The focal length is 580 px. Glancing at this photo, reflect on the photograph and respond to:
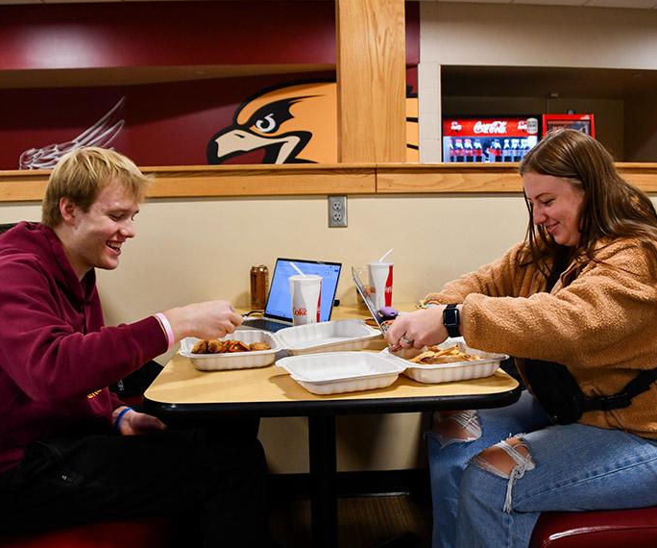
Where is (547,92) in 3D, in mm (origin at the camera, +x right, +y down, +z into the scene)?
(2379, -1971, 6367)

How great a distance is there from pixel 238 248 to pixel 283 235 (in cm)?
17

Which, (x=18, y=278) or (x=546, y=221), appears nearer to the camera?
(x=18, y=278)

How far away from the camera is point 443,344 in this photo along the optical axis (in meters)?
1.33

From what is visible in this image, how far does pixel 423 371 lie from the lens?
1.13 metres

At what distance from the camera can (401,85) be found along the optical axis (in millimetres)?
2245

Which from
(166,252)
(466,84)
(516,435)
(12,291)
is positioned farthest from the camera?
(466,84)

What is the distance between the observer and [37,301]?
106 centimetres

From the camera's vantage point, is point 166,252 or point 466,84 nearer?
point 166,252

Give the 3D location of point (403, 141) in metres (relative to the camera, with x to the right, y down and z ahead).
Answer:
(0.29, -0.50, 2.23)

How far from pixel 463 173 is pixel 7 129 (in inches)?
200

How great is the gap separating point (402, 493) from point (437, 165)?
4.05 ft

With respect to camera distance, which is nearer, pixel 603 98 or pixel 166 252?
pixel 166 252

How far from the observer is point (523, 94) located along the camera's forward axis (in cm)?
646

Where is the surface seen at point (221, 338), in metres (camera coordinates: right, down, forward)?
(-0.25, 0.15, 1.38)

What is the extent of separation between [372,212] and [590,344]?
1139mm

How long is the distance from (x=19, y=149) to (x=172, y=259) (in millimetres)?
4391

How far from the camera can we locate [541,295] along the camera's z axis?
115cm

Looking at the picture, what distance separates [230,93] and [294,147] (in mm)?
791

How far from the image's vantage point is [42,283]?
1.12 meters

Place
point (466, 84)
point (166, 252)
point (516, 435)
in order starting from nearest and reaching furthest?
point (516, 435)
point (166, 252)
point (466, 84)

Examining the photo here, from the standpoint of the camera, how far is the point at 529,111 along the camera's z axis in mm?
6702

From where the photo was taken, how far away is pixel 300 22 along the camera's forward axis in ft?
16.2
